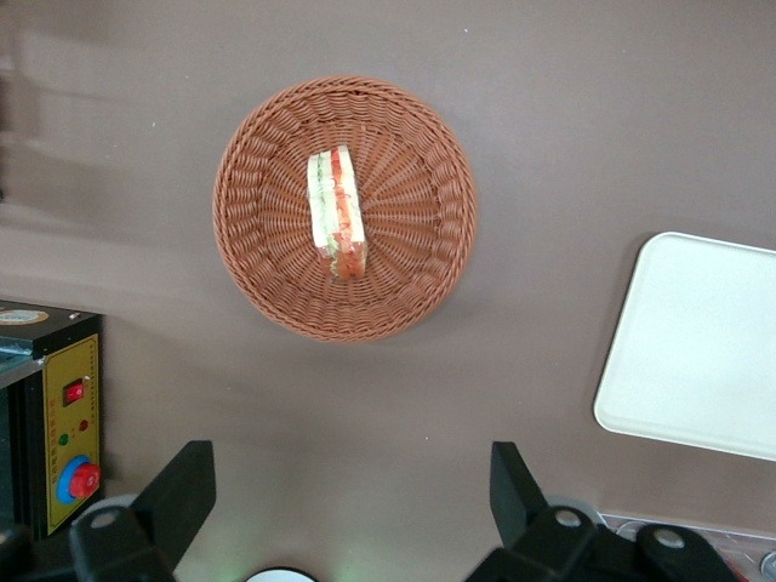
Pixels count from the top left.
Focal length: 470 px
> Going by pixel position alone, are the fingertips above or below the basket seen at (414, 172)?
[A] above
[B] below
[B] below
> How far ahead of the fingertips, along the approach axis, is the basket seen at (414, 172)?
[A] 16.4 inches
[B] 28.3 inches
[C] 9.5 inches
[A] 16.4 inches
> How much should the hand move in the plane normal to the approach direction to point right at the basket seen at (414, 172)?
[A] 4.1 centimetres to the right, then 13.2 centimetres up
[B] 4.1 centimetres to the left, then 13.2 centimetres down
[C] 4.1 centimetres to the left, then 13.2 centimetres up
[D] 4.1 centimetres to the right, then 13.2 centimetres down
[A] 4.1 centimetres to the right, then 13.2 centimetres up
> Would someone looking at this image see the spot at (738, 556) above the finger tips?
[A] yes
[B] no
[B] no
